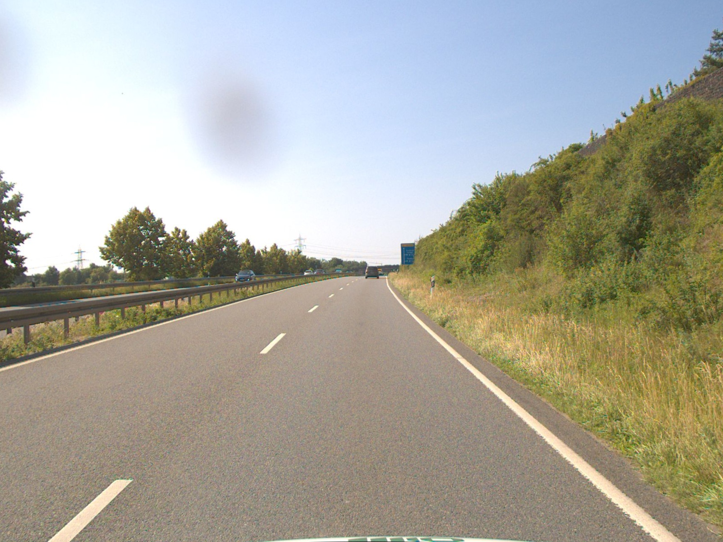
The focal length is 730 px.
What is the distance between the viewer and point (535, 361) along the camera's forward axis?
10.6 meters

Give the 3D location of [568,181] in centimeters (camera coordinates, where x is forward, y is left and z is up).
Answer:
(3196, -907, 375)

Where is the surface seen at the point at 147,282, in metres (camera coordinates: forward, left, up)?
(58.19, 17.00, -0.89)

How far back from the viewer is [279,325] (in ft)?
63.7

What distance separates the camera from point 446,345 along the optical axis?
14.7m

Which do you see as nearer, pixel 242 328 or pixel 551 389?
pixel 551 389

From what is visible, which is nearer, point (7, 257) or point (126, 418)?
point (126, 418)

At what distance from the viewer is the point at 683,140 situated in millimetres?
18975

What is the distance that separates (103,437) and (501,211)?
1240 inches

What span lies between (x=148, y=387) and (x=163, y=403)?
4.21ft

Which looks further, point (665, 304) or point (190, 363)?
point (665, 304)

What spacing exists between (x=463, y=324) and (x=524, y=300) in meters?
6.94

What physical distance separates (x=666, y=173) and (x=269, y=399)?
16017mm

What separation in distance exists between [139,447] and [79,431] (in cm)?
89

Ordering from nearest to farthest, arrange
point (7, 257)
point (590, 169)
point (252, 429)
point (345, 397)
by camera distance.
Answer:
1. point (252, 429)
2. point (345, 397)
3. point (590, 169)
4. point (7, 257)

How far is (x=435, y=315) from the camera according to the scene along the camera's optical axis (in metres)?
22.3

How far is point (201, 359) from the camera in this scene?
40.3 ft

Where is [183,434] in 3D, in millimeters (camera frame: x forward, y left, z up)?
(6841, 1663, -1458)

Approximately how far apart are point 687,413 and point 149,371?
299 inches

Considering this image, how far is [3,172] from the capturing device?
41.0m

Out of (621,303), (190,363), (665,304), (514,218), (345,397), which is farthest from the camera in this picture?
(514,218)

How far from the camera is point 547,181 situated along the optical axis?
32597 mm

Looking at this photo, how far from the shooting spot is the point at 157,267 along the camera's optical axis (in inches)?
2689
